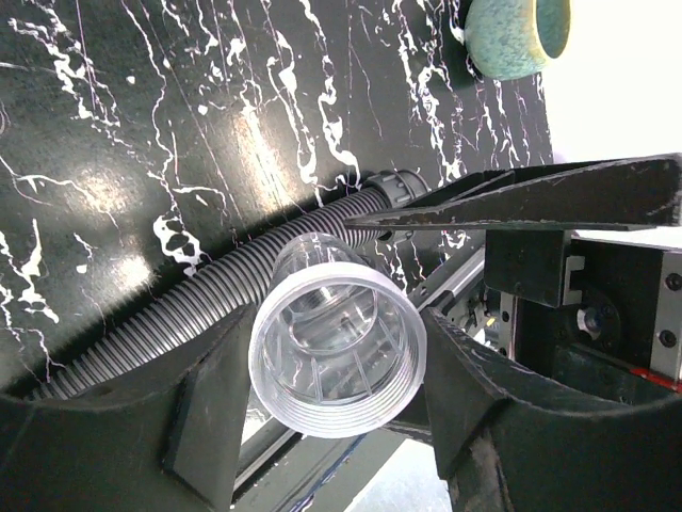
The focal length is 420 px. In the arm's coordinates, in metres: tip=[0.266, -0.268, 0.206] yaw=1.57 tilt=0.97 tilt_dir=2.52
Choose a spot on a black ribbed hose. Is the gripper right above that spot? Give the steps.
Black ribbed hose: pixel (232, 282)
Where the gripper would land: (337, 313)
Offset right in the picture ≈ 0.036 m, after correcting for the viewing angle (in raw pixels, the point is left of the landing spot)
Offset up in the picture ≈ -0.015 m, after correcting for the viewing angle (in raw pixels, the point is above the landing spot)
Picture right, in the arm's axes = (cos(yaw), sin(yaw)) = (cos(1.57), sin(1.57)) = (0.001, 1.000)
Picture up, in the arm's axes = (-sin(yaw), cos(yaw)) = (-1.000, 0.001)
Move = offset right × picture right + offset up × picture up = 0.036 × (0.001, 1.000) + (-0.015) × (-1.000, 0.001) = (0.015, 0.036) m
Goal = tip + move = (0.266, -0.268) + (0.015, 0.036) = (0.281, -0.232) m
Distance to move = √(0.015² + 0.036²) = 0.039 m
Lined up (within 0.02 m)? 0.039 ≥ 0.02, so no
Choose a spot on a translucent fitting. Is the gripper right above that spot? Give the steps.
Translucent fitting: pixel (337, 351)
Where the gripper would land: (337, 313)
Offset right in the picture ≈ 0.004 m
Offset up in the picture ≈ -0.016 m
Picture right, in the arm's axes = (cos(yaw), sin(yaw)) = (cos(1.57), sin(1.57)) = (0.001, 1.000)
Picture up, in the arm's axes = (-sin(yaw), cos(yaw)) = (-1.000, 0.001)
Move = offset right × picture right + offset up × picture up = 0.004 × (0.001, 1.000) + (-0.016) × (-1.000, 0.001) = (0.016, 0.004) m
Goal = tip + move = (0.266, -0.268) + (0.016, 0.004) = (0.282, -0.264) m
Distance to move = √(0.016² + 0.004²) = 0.016 m
Lined up (within 0.02 m)? 0.016 < 0.02, so yes
